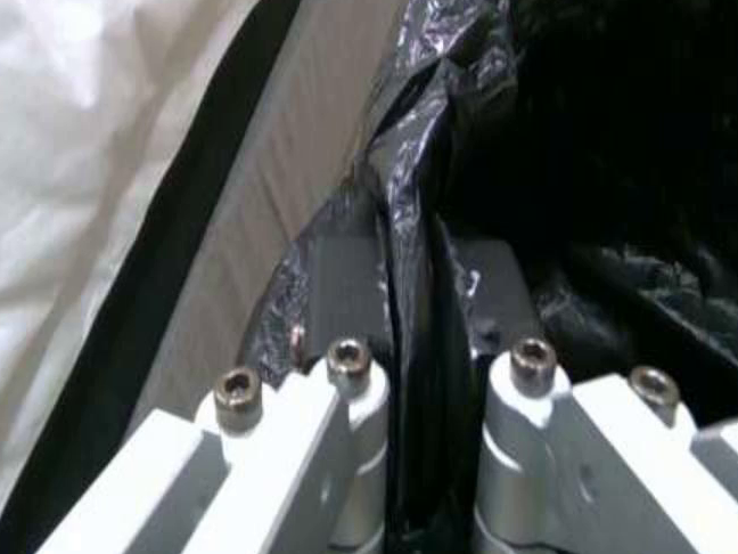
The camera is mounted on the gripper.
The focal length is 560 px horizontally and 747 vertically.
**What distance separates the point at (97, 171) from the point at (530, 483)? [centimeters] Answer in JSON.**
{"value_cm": 26.7}

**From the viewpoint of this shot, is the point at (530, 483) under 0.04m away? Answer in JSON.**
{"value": false}

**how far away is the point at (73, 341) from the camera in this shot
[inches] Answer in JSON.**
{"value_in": 11.8}

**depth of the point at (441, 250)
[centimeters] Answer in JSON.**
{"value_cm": 11.3}

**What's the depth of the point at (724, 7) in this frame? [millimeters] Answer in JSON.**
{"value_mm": 169}

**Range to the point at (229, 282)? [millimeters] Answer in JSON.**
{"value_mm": 515}

